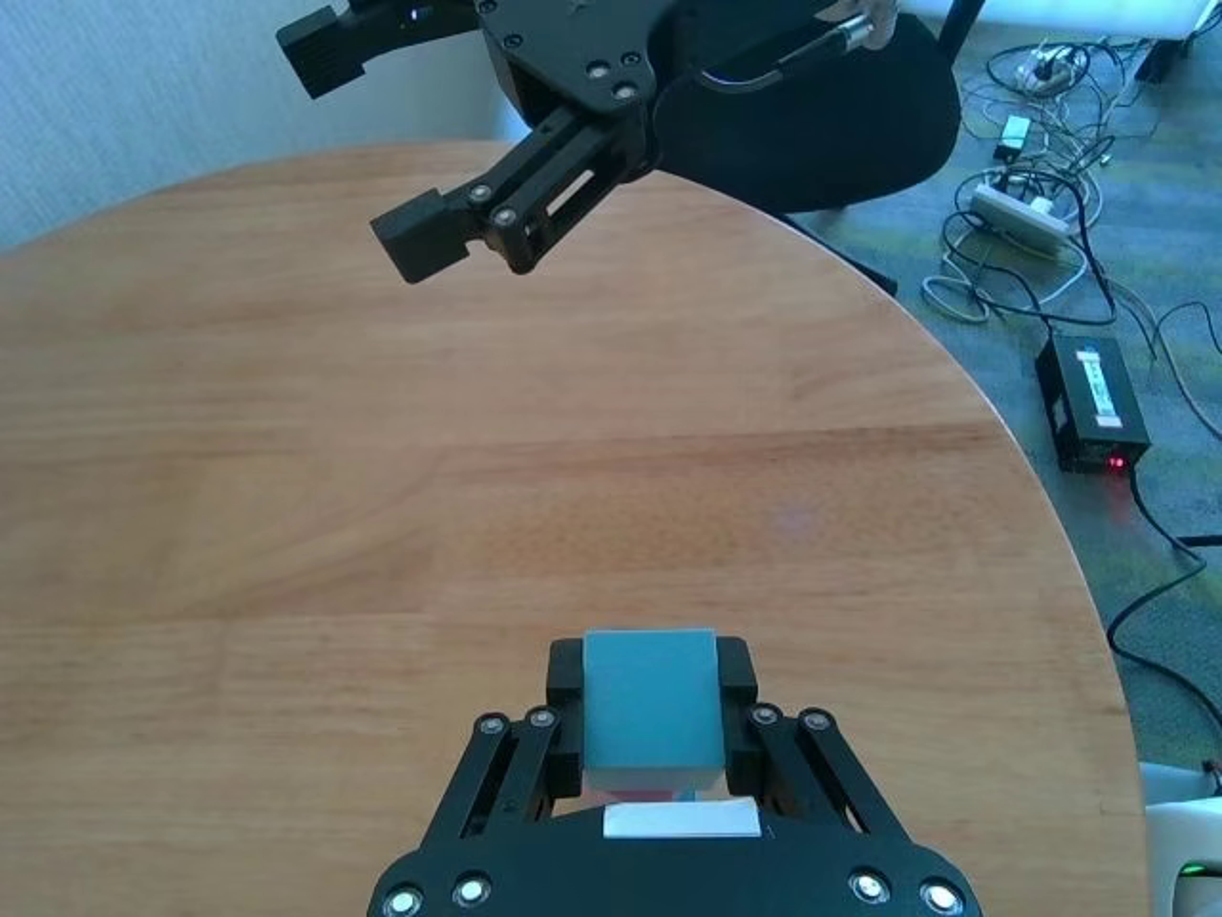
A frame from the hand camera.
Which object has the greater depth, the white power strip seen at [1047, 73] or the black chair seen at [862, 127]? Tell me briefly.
The farther one is the white power strip.
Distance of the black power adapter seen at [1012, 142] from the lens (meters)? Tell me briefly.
It's roughly 1.628 m from the lens.
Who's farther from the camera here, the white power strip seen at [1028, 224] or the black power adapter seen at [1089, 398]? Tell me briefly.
The white power strip is further.
